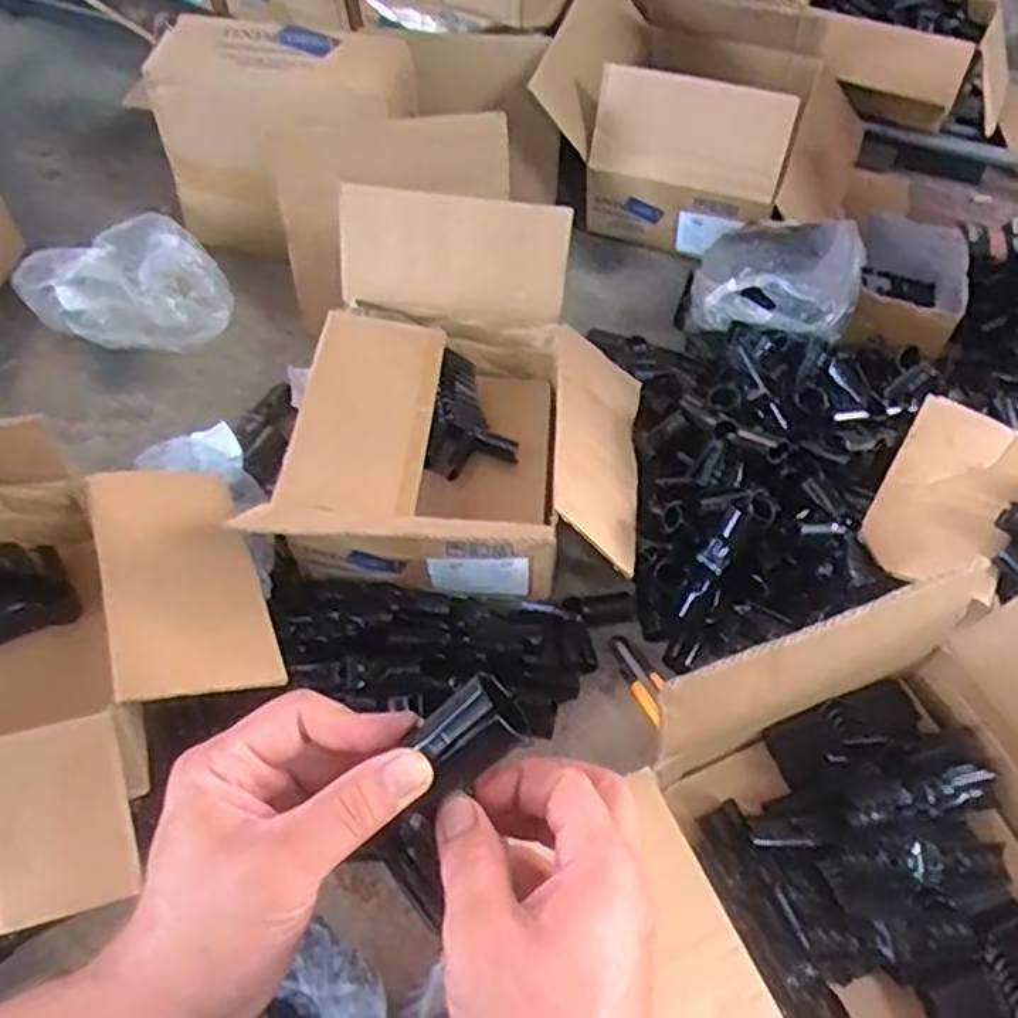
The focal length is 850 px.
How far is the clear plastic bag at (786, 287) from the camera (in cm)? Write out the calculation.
Edge pixels: (690, 282), (862, 282)
Physical span ~ 23.6 cm
Span in the image = 862 - 690 = 172 px
Distance from the camera = focal length * physical span / span in the image = 850 * 23.6 / 172 = 116.6 cm
